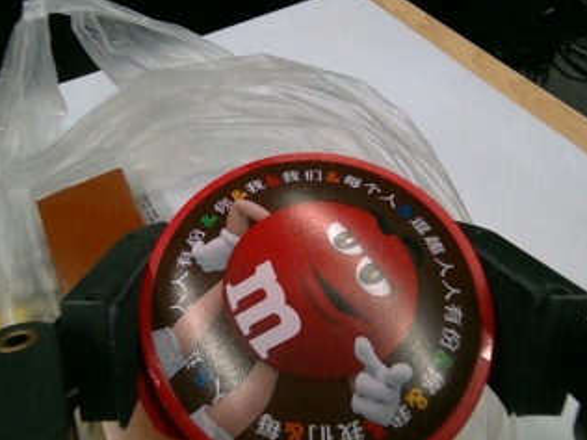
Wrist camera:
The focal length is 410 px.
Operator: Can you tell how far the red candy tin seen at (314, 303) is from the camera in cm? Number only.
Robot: 7.7
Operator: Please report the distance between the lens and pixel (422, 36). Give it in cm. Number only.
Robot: 43.6
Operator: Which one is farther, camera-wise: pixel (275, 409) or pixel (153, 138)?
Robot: pixel (153, 138)
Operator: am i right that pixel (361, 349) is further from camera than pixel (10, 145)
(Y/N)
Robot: N
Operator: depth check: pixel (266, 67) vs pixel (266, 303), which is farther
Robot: pixel (266, 67)
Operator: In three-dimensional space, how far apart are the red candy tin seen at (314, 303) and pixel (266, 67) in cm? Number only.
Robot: 14.8
